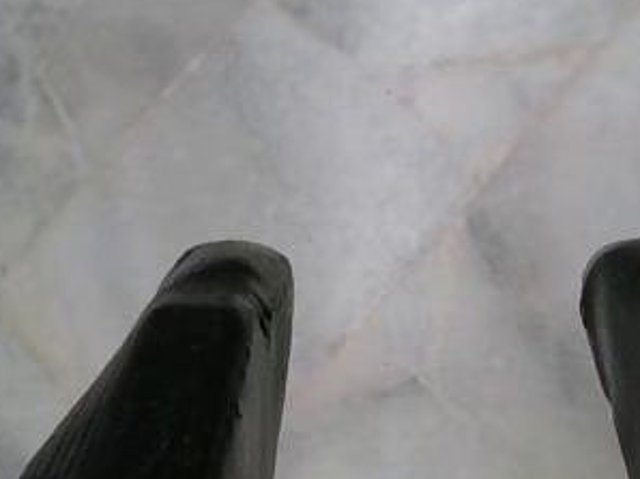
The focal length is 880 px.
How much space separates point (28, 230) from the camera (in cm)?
77.9

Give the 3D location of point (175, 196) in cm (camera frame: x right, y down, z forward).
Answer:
(-11.9, -3.6, 73.0)

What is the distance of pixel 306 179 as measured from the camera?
69.4 cm

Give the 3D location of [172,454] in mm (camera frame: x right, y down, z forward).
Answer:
(-10, 15, 61)

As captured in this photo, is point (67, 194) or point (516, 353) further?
point (67, 194)

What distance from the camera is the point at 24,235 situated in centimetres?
78.1

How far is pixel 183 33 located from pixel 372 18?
160 mm

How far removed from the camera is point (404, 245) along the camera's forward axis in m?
0.673

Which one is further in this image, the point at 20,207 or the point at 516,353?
the point at 20,207

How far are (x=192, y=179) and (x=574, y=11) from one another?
330 millimetres

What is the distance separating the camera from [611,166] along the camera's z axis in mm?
620

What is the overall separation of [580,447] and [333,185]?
275 mm

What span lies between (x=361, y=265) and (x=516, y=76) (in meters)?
0.187

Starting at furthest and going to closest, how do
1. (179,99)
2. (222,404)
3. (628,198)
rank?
(179,99), (628,198), (222,404)

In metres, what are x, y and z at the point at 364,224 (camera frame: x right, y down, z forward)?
(0.035, -0.012, 0.682)

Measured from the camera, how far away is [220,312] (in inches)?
2.98

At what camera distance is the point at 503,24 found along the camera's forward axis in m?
0.639

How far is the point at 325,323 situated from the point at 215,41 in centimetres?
24.5

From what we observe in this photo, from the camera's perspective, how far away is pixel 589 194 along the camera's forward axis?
62.6 centimetres

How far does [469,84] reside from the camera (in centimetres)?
65.0

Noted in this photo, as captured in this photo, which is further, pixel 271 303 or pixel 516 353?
pixel 516 353

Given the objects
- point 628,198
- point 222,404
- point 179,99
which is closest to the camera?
point 222,404

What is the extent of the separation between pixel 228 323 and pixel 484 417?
62.0cm
